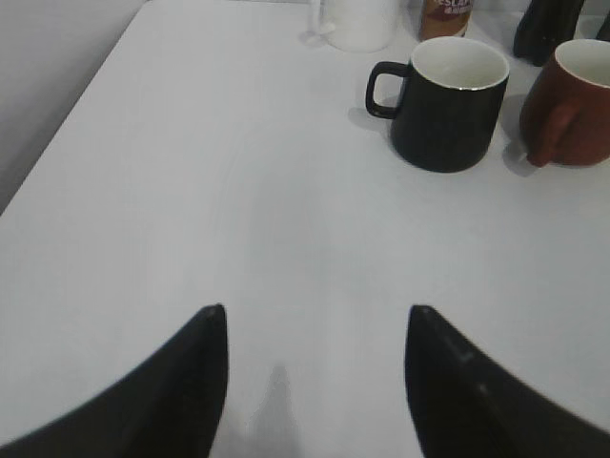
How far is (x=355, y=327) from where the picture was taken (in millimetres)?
315

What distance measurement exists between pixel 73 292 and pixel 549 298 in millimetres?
334

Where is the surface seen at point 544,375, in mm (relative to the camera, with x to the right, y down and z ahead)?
(149, 101, 295)

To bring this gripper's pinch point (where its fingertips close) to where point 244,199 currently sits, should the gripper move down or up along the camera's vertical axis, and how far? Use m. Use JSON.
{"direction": "up", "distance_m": 0.046}

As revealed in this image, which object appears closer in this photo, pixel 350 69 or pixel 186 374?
pixel 186 374

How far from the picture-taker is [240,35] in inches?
22.88

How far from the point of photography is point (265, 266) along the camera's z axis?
34.8 centimetres

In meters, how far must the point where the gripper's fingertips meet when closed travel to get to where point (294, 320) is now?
0.202

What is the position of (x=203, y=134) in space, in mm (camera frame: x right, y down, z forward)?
(-98, -76, 452)

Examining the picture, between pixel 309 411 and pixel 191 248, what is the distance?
150 millimetres

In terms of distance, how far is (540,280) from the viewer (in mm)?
343

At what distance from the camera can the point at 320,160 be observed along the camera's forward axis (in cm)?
42.8

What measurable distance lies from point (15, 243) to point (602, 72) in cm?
51.3

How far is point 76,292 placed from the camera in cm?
33.2

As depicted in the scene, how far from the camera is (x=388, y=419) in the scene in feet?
0.906

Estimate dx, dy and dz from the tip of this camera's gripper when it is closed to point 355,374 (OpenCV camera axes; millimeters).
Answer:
(28, 65, 174)

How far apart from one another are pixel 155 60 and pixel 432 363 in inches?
20.72

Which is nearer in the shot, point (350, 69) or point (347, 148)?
point (347, 148)

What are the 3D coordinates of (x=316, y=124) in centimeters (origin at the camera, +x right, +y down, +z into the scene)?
(1.2, -8.8, 46.5)

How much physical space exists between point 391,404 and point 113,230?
0.793ft

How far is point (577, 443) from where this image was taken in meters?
0.063

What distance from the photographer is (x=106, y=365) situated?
29.6cm

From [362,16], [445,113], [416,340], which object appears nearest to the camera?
[416,340]

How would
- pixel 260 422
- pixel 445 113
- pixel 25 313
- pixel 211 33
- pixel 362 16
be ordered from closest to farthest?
pixel 260 422 < pixel 25 313 < pixel 445 113 < pixel 362 16 < pixel 211 33

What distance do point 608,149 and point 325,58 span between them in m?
0.303

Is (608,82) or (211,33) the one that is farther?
(211,33)

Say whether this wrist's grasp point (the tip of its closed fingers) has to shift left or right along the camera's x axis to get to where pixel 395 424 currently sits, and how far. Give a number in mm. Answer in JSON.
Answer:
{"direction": "right", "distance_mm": 49}
